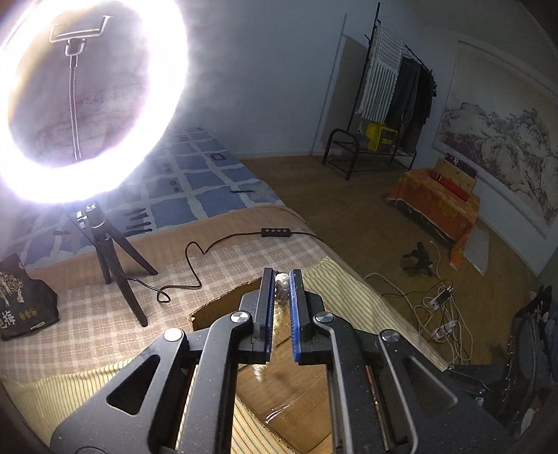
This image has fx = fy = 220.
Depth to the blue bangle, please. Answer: I don't see the blue bangle anywhere in the frame.
Which is closest to the camera between the spot at pixel 232,59 and the spot at pixel 226,193? Answer: the spot at pixel 226,193
Compute the norm of the vector from the spot at pixel 250,339 to the beads at 281,283. Answer: approximately 51 millimeters
